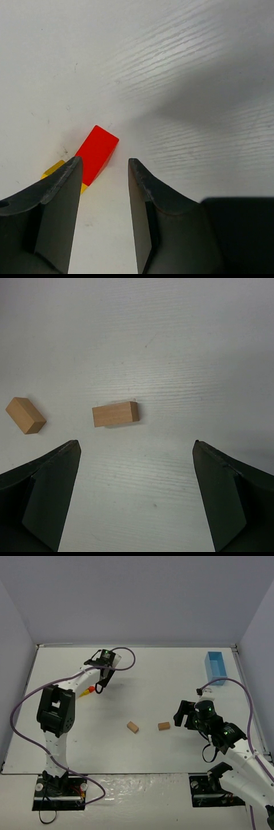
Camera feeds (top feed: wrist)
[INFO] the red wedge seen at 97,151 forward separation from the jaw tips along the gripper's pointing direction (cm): 3
